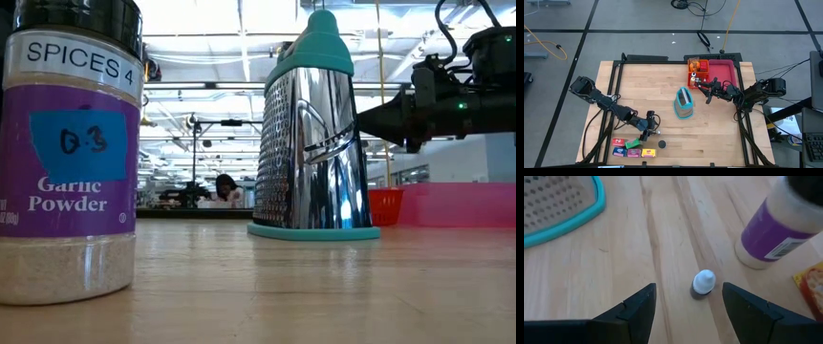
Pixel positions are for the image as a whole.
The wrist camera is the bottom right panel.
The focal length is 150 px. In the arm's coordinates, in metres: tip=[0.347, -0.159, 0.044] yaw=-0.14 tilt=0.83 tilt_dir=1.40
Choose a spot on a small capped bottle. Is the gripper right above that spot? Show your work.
Small capped bottle: at (704, 283)
Where the gripper would land: (683, 302)
Offset right in the image ≈ 0.013 m
Offset up in the image ≈ 0.006 m
Image right, in the arm's axes = (cos(yaw), sin(yaw)) = (cos(-0.14), sin(-0.14)) = (0.990, -0.140)
Image up, in the arm's axes = (-sin(yaw), cos(yaw)) = (0.140, 0.990)
Move = offset right × image right + offset up × image up = 0.013 × (0.990, -0.140) + 0.006 × (0.140, 0.990) = (0.014, 0.004) m
Target = tip + move = (0.347, -0.159) + (0.014, 0.004) = (0.361, -0.155) m
Length of the move = √(0.014² + 0.004²) = 0.015 m
Lined up (within 0.02 m)? 0.015 < 0.02, so yes
